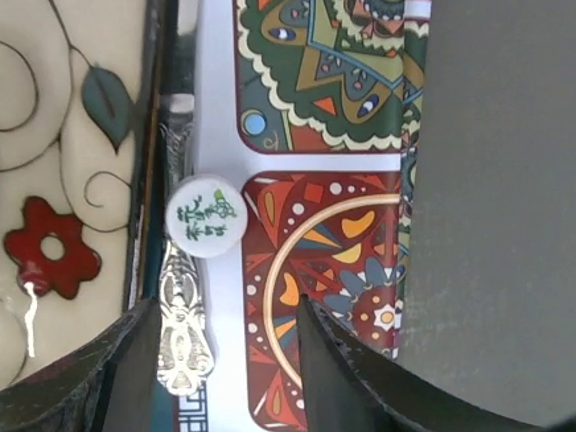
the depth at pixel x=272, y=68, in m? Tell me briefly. 0.187 metres or so.
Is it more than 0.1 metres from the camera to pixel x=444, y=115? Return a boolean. true
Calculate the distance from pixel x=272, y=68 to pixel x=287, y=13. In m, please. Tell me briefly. ~0.019 metres
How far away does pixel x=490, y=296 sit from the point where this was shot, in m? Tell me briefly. Pixel x=490, y=296 sits about 0.214 metres away.
